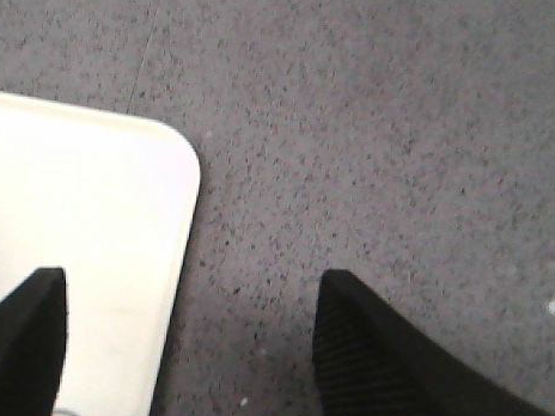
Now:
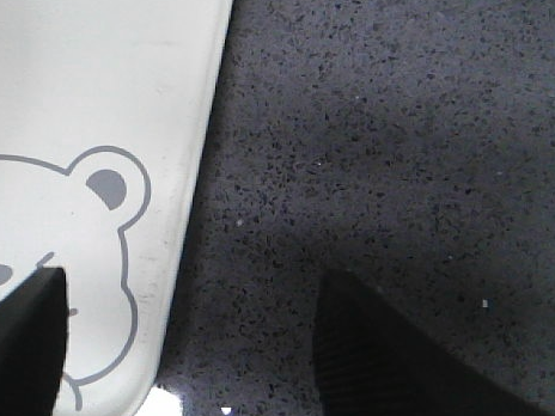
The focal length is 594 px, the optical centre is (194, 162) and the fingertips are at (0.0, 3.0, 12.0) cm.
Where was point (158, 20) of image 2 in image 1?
[113, 290]
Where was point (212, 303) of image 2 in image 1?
out of view
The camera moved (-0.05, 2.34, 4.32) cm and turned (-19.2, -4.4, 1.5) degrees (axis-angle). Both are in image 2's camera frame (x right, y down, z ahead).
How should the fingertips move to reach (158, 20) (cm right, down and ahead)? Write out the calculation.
In image 1: (113, 290)
Lens distortion: small
Without the rotation = (113, 290) rotated by (19.2, 4.4, -1.5) degrees = (161, 90)
Shift in y = 90 − 20 = 70 px
Pixels from centre = 90 − 162 = -72 px
Depth = (focal length × move down − pixels from centre × move ahead) ÷ shift = (594 × 2.34 − (-72) × 4.32) ÷ 70 = (1389.96 − (-311.04)) ÷ 70 = 1701 ÷ 70 = 24.3 cm
Right of the camera = (x − centre x) × depth ÷ focal length = (158 − 194) × 24.3 ÷ 594 = -1.5 cm
Down from the camera = (y − centre y) × depth ÷ focal length = (20 − 162) × 24.3 ÷ 594 = -5.8 cm
From the fingertips = (right, down, depth) − fingertips = (-1.5, -5.8, 24.3) − (0.0, 3.0, 12.0) = (-1.5, -8.8, 12.3) cm
Between the fingers? no
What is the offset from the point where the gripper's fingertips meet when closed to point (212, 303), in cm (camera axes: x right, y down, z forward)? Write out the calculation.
In image 1: out of view, so can't triangulate
Depth ≈ 22.1 cm
Right of the camera = (x − centre x) × depth ÷ focal length = (212 − 194) × 22.1 ÷ 594 = 0.7 cm
Down from the camera = (y − centre y) × depth ÷ focal length = (303 − 162) × 22.1 ÷ 594 = 5.2 cm
From the fingertips = (right, down, depth) − fingertips = (0.7, 5.2, 22.1) − (0.0, 3.0, 12.0) = (0.7, 2.2, 10.1) cm
Between the fingers? no
